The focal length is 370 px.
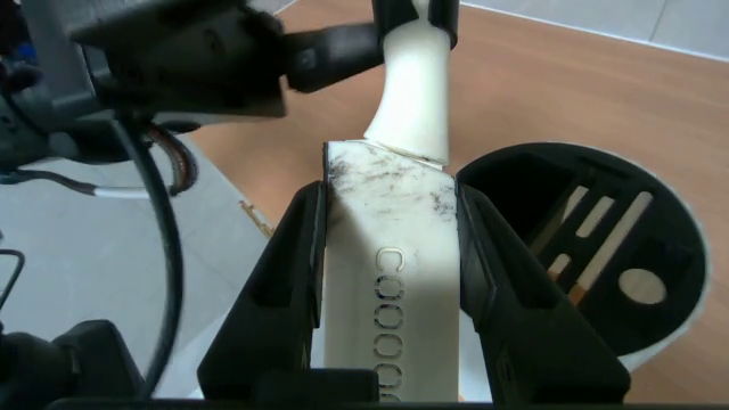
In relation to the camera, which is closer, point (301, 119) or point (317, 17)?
point (301, 119)

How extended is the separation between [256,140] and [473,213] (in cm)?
65.4

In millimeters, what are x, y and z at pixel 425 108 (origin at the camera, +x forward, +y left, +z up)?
(131, -22, 33)

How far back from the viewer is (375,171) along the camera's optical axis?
0.426 ft

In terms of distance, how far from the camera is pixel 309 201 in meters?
0.118

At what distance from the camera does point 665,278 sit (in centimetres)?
19.0

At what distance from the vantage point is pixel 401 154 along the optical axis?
131 millimetres

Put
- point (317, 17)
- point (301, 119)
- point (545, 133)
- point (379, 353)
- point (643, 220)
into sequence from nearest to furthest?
point (379, 353) < point (643, 220) < point (545, 133) < point (301, 119) < point (317, 17)

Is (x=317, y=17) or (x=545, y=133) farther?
(x=317, y=17)

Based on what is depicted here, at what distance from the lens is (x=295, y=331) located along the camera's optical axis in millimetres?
75

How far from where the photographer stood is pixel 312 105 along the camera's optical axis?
2.408ft

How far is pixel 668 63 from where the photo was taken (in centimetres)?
57.1

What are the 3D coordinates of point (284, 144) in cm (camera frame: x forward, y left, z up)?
(68.2, 14.4, 10.7)

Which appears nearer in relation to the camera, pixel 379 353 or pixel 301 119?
pixel 379 353

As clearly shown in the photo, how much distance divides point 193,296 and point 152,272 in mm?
157

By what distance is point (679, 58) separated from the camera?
1.873 feet

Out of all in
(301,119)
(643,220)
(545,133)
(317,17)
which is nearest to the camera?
(643,220)

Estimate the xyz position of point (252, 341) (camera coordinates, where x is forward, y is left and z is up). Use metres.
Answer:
(0.073, 0.022, -0.027)

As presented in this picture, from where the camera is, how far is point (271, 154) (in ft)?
2.206

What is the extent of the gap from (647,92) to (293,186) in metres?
0.551

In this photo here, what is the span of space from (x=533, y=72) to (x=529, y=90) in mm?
50

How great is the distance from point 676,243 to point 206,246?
3.948ft

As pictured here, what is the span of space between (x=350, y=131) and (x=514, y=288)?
0.581 meters
